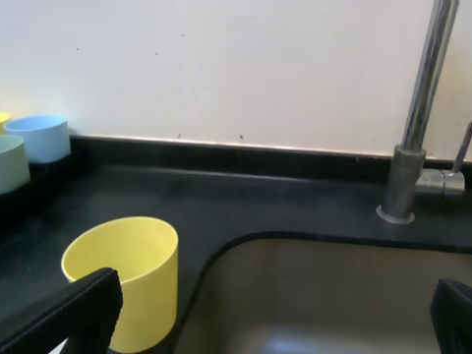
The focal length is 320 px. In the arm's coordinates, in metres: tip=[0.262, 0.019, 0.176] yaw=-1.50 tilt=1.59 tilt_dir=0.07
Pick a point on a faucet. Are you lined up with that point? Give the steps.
Faucet: at (419, 118)
Where the gripper would land, going straight down: below the picture
Error right in the picture ≈ 0.151 m
Error up in the picture ≈ 0.284 m
Picture right, in the arm's axes = (cos(yaw), sin(yaw)) = (cos(-1.50), sin(-1.50)) = (0.071, -0.997)
Picture up, in the arm's axes = (-sin(yaw), cos(yaw)) = (0.997, 0.071)
Move = error right * picture right + error up * picture up = 0.151 * (0.071, -0.997) + 0.284 * (0.997, 0.071) = (0.294, -0.130) m
Target = tip + move = (0.262, 0.019) + (0.294, -0.130) = (0.556, -0.111) m
Distance to move = sqrt(0.294^2 + (-0.130)^2) = 0.321 m
Lined up (within 0.02 m)? 0.321 >= 0.02, so no
